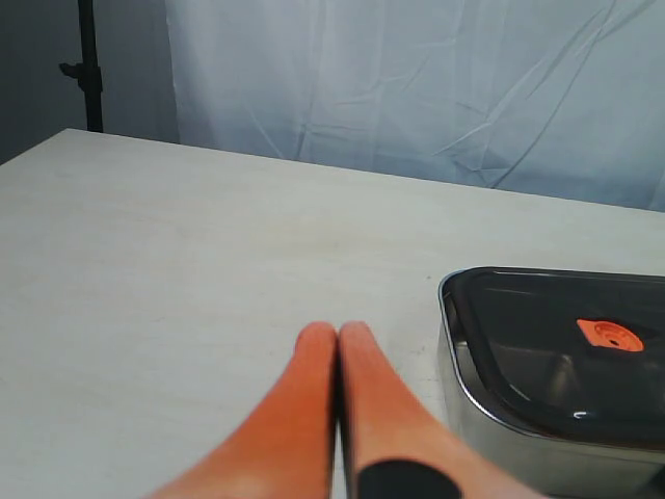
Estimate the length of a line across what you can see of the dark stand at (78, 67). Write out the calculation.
Actual size ≈ 5.5 cm
Endpoints: (60, 69), (97, 65)
Size in pixels = √((97 - 60)² + (69 - 65)²) = 37 px
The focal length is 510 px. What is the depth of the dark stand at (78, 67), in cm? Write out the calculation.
Distance from the camera = focal length · actual size / size in pixels = 510 · 5.5 / 37 = 75.8 cm
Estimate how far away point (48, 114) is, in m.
0.810
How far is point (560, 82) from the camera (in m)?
0.662
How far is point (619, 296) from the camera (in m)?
0.381
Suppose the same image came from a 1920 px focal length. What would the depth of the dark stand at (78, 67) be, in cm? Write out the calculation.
Distance from the camera = focal length · actual size / size in pixels = 1920 · 5.5 / 37 = 285.4 cm
